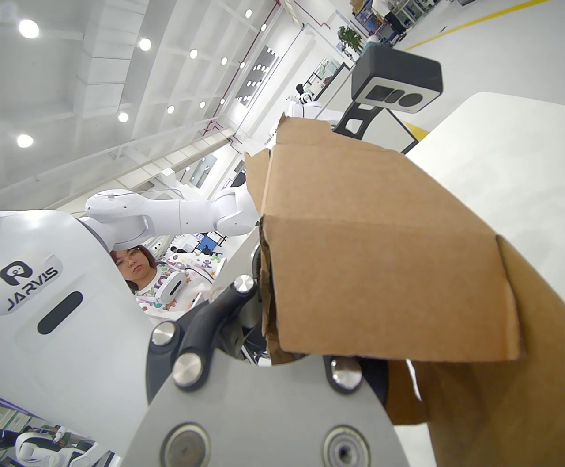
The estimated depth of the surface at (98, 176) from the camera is 448.1 centimeters.
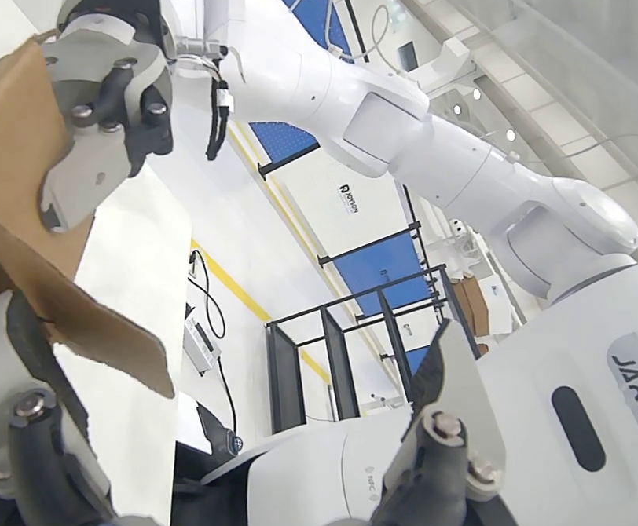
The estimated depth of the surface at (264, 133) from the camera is 314.3 centimeters.
